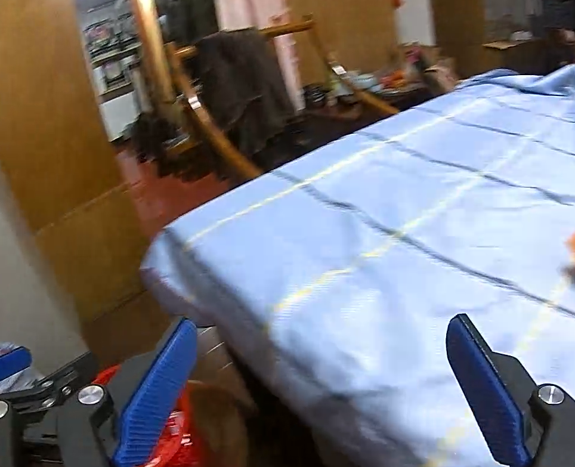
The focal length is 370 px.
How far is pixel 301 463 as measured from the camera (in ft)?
2.472

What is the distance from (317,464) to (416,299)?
734mm

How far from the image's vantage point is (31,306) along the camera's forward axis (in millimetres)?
1133

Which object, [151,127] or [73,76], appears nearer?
[73,76]

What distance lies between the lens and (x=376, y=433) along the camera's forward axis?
0.638ft

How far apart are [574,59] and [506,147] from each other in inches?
133.75

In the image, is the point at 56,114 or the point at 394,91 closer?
the point at 56,114

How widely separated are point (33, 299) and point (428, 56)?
2.488 metres

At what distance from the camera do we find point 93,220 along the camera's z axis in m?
1.561

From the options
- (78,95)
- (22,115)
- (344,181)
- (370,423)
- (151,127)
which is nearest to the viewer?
(370,423)

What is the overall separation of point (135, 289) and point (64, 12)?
4.556 feet

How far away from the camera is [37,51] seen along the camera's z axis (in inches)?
44.82

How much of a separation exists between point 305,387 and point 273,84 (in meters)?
0.950

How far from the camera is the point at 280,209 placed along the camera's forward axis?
41.4 cm

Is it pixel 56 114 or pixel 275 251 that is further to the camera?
pixel 56 114

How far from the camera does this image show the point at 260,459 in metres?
0.549

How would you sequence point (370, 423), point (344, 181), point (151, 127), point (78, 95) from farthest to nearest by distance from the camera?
point (151, 127)
point (78, 95)
point (344, 181)
point (370, 423)

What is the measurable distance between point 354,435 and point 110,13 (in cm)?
534.8

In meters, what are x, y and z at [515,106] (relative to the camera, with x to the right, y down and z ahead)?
(0.454, -0.256, 0.602)

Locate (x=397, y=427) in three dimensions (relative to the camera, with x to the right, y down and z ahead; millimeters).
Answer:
(61, 113, 185)

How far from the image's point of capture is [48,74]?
1.212 m

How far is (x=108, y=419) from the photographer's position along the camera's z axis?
0.225 feet

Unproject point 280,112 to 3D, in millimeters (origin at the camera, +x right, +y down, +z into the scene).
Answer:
(-26, -357, 1047)
